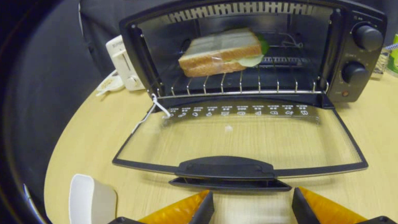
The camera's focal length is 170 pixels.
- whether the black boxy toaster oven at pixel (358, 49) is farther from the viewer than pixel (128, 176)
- No.
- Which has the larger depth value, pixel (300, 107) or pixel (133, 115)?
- Pixel (133, 115).
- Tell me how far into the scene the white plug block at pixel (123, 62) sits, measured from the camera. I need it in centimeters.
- 29.8 cm.
